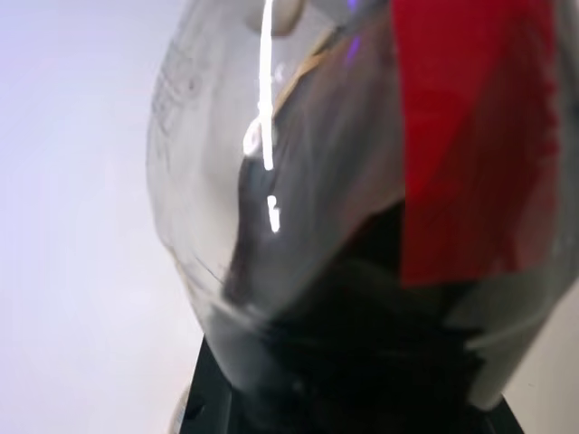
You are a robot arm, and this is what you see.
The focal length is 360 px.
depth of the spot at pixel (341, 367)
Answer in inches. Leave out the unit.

3

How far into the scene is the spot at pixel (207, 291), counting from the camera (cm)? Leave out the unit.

19

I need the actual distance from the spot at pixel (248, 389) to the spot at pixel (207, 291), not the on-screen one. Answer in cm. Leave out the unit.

12

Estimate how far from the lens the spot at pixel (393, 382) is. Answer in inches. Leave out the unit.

3

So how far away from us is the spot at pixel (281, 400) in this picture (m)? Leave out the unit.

0.07

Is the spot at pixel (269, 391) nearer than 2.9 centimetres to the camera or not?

No

